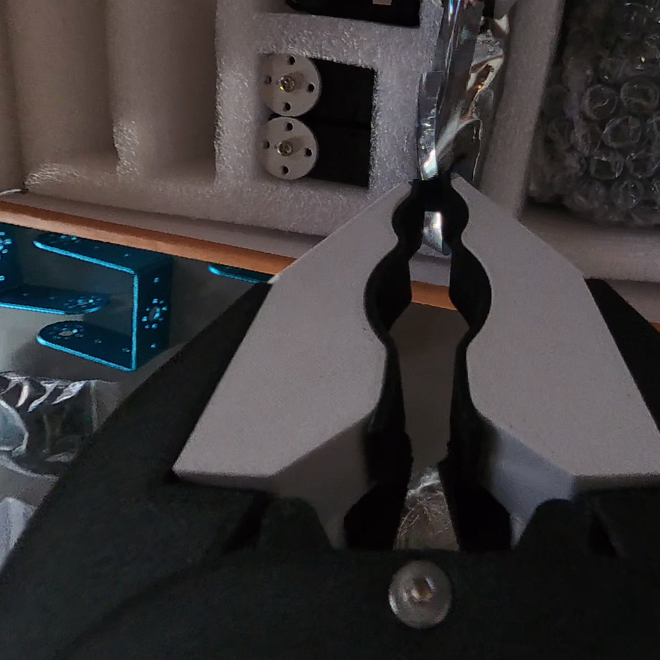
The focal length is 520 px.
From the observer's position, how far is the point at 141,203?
0.189 meters

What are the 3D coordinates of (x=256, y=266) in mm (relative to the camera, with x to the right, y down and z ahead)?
(-21, -21, 165)

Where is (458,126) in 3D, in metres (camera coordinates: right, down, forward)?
(0.036, -0.057, 0.133)

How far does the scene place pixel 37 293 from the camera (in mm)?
318

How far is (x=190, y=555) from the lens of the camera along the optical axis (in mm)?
67

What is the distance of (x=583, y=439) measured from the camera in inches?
2.63

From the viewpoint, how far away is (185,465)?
75 millimetres

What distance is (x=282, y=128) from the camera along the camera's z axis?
164 millimetres

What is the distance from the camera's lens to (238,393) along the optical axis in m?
0.082

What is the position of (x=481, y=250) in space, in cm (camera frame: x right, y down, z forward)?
(3.0, -1.6, 9.8)

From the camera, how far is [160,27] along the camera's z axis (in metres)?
0.167

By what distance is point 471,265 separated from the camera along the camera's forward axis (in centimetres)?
9.7
